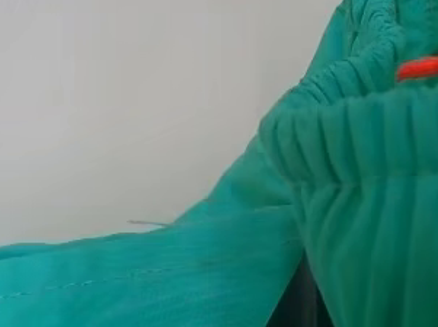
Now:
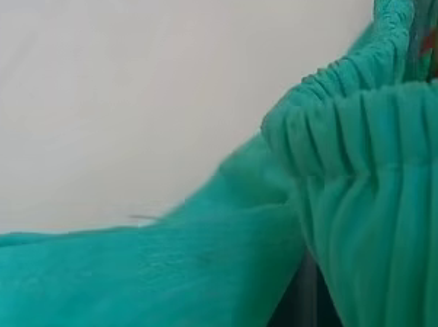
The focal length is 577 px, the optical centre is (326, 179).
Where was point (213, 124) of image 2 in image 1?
[187, 139]
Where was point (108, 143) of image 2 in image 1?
[77, 191]
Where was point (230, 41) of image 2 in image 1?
[183, 36]
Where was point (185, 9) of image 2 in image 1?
[125, 12]
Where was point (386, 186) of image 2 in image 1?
moved
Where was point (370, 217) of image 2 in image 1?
moved
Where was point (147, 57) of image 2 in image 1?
[97, 79]
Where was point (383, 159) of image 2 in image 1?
moved
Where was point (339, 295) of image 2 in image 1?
on the gripper
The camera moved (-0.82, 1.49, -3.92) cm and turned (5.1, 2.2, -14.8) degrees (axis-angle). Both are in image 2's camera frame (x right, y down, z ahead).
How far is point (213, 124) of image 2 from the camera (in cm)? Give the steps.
Same point in image 1: (187, 139)
Lens distortion: small
Without the rotation = (187, 139) rotated by (-5.1, -2.2, 14.8) degrees = (173, 153)
Parallax in x = 173 - 213 = -40 px
Pixels from centre = 173 - 326 = -153 px
Depth = (focal length * move right - pixels from centre * move ahead) / parallax = (577 * (-0.82) - (-153) * (-3.92)) / (-40) = (-473.14 - 599.76) / (-40) = -1072.9 / (-40) = 26.8 cm
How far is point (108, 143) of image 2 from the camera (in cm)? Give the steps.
Same point in image 1: (77, 191)
Lens distortion: small
Without the rotation = (77, 191) rotated by (-5.1, -2.2, 14.8) degrees = (49, 174)
Parallax in x = 49 - 108 = -59 px
Pixels from centre = 49 - 326 = -277 px
Depth = (focal length * move right - pixels from centre * move ahead) / parallax = (577 * (-0.82) - (-277) * (-3.92)) / (-59) = (-473.14 - 1085.84) / (-59) = -1558.98 / (-59) = 26.4 cm
